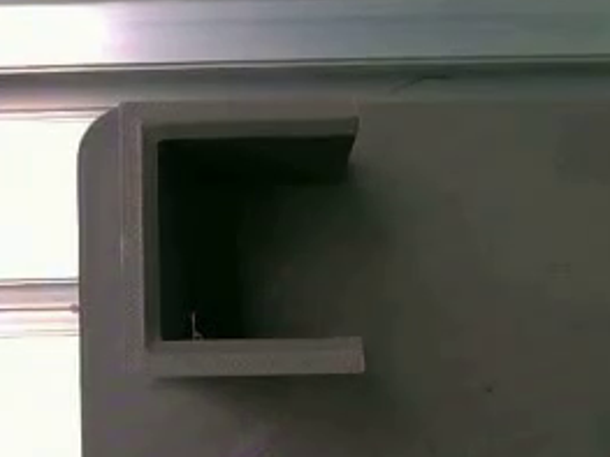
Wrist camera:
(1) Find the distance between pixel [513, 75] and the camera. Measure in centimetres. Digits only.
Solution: 18
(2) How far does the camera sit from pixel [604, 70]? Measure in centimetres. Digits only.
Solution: 18
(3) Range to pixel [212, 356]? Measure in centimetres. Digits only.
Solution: 12
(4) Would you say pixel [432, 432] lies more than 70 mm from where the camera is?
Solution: yep
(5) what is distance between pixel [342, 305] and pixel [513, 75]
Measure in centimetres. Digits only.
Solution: 6
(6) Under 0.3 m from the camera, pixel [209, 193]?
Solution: yep
